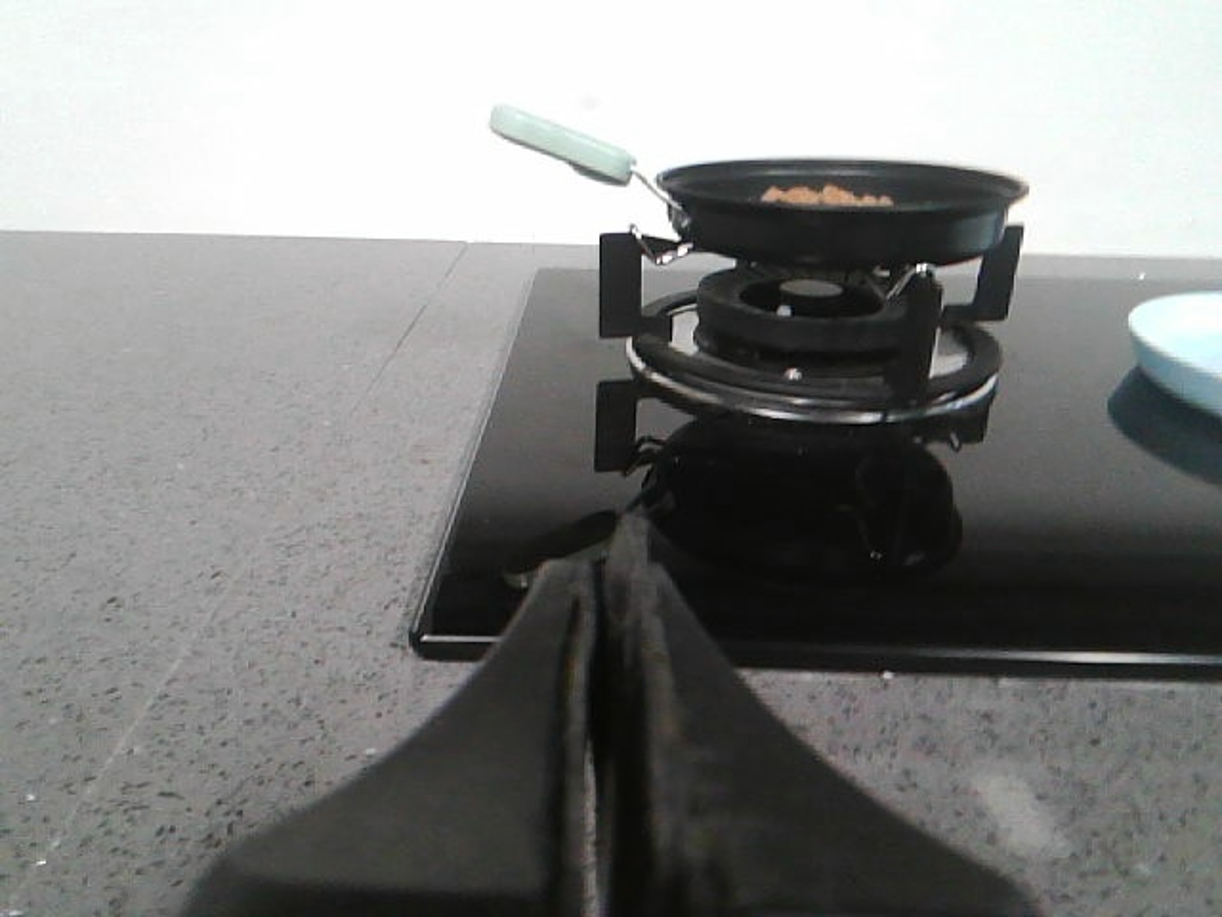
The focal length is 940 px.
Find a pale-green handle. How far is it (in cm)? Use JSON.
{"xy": [600, 161], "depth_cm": 39.3}
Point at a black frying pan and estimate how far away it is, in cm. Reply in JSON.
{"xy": [944, 218], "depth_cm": 35.9}
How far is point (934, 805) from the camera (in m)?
0.206
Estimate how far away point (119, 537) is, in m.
0.305
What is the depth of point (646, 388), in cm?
42.5
